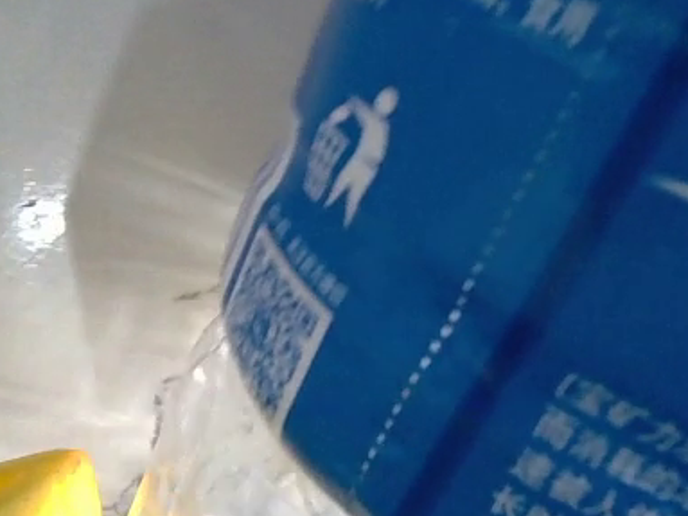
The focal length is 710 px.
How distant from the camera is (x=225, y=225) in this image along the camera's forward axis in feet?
0.335

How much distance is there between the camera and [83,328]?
0.360ft

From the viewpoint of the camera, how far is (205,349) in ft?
0.363

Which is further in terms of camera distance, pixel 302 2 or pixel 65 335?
pixel 65 335

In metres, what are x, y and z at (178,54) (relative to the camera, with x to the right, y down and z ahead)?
(-0.021, -0.026, 0.092)

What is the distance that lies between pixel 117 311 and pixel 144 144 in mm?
27

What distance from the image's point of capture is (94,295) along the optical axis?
107mm

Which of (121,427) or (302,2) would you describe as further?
(121,427)

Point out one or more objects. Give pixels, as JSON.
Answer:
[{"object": "blue label", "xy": [631, 196]}]

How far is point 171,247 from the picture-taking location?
10.4 cm

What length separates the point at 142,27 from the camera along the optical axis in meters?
0.091

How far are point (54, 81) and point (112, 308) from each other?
0.034m

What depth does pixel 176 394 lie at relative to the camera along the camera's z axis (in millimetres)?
114

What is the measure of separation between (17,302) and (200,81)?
0.044 meters

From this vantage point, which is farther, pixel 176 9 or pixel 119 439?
pixel 119 439

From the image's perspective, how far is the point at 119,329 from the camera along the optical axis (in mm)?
110

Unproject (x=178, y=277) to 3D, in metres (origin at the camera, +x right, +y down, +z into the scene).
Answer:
(-0.024, 0.003, 0.106)

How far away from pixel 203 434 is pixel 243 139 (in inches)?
1.92
